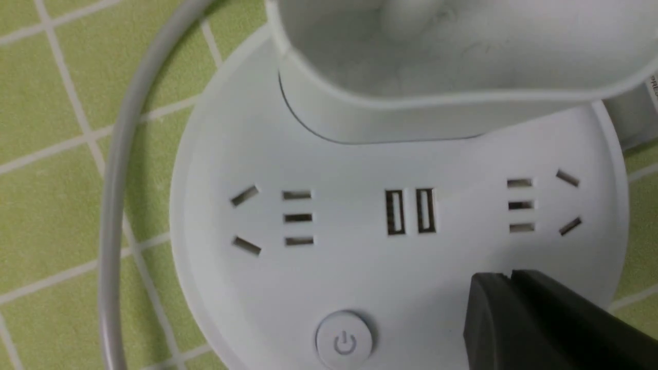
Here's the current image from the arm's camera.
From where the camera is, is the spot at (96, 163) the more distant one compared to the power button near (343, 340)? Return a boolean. True
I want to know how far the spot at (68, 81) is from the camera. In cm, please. Roughly 14.8 cm.
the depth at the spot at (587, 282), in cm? It's about 13.4 cm away.
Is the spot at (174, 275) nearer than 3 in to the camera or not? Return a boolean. False
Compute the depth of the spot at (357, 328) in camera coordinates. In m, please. Depth: 0.125 m.
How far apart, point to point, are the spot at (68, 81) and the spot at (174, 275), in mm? Looks like 70 mm.
